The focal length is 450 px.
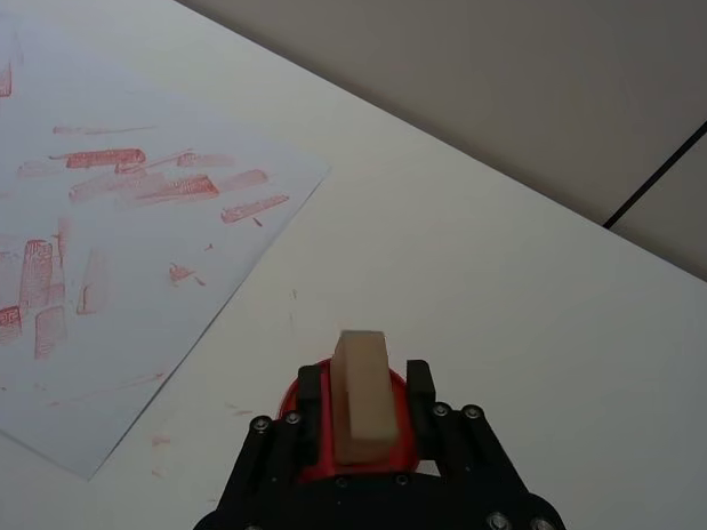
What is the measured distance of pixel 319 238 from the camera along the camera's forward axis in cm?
25.9

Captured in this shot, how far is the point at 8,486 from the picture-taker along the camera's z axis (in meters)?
0.18

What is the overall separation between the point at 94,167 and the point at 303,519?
0.23 meters

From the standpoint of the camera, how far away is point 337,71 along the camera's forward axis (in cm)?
36.3

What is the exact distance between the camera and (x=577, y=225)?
11.75 inches

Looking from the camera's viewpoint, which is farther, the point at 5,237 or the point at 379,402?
the point at 5,237

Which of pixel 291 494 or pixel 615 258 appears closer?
pixel 291 494

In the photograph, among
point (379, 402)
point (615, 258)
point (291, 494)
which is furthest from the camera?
point (615, 258)

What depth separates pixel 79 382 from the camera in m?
0.20

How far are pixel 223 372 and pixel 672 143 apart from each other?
30.4cm

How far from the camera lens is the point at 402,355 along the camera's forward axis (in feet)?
0.78

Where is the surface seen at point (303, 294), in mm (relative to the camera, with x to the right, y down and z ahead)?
(-27, 16, 243)

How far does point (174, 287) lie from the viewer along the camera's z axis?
22.9 cm

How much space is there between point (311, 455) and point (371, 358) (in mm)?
37

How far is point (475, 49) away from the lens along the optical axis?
30.4cm

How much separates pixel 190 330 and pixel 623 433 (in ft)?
0.76

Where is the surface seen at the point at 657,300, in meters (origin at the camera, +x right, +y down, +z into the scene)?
(0.193, 0.023, 0.281)

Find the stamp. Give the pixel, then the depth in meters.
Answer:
(362, 396), 0.148 meters
